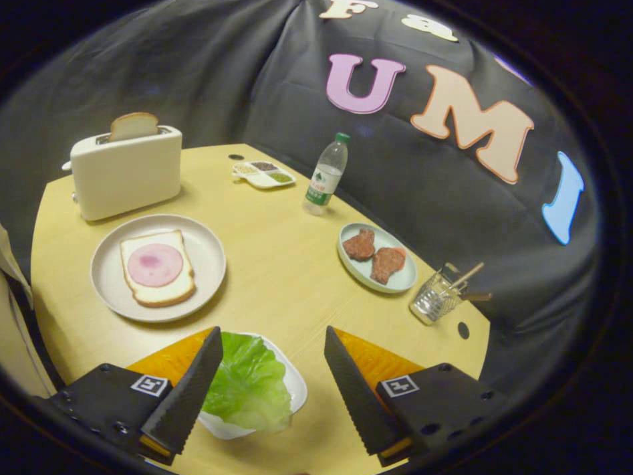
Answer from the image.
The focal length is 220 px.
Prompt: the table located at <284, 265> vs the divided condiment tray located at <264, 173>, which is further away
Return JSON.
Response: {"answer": "divided condiment tray"}

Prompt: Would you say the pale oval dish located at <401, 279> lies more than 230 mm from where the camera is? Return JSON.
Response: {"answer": true}

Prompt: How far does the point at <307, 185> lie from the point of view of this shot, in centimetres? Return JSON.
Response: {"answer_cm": 67.2}

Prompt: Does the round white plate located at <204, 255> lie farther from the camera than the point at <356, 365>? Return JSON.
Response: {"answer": true}

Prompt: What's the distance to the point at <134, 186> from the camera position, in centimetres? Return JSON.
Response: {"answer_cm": 28.7}

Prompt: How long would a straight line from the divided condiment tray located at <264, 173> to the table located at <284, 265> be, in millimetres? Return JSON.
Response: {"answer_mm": 372}

